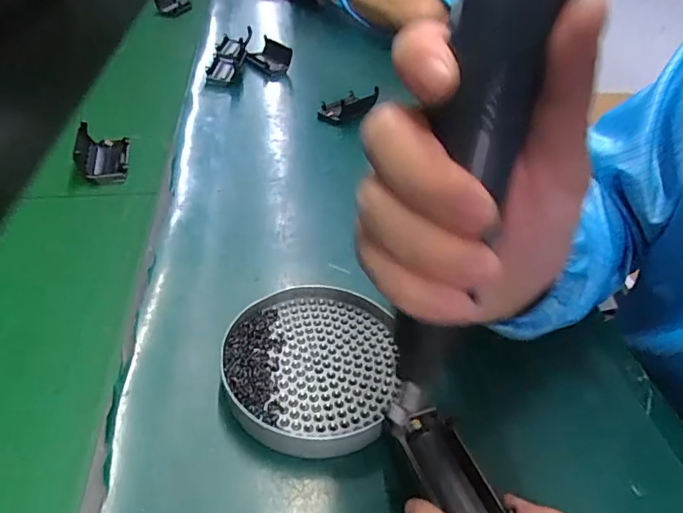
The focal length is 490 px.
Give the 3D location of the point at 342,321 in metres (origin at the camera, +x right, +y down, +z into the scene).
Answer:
(0.001, 0.044, 0.332)

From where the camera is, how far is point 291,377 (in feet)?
0.96

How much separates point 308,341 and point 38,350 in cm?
17.3

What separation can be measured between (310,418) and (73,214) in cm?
30.0

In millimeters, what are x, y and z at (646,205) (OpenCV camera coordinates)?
(203, -34, 326)

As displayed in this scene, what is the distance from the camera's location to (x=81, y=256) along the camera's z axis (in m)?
0.39

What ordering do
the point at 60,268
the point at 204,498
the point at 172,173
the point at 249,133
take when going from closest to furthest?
the point at 204,498
the point at 60,268
the point at 172,173
the point at 249,133

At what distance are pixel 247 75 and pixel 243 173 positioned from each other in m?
0.25

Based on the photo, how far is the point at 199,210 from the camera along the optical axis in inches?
17.02

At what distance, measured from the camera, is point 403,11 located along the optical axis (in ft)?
2.77

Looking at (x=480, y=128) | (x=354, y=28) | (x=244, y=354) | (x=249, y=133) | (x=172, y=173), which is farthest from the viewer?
(x=354, y=28)

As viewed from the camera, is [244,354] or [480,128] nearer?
[480,128]

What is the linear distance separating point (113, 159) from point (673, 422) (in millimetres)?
532

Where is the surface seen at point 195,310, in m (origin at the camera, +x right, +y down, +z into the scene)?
(-0.101, 0.037, 0.340)

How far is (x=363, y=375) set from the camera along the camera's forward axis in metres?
0.30

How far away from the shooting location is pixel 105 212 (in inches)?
17.32

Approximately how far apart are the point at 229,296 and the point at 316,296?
0.06 metres

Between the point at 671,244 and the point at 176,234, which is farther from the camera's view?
the point at 176,234

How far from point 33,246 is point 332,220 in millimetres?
244

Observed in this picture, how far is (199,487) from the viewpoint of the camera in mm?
254

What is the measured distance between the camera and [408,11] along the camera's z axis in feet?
2.77

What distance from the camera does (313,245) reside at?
16.16 inches

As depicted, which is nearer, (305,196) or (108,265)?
(108,265)
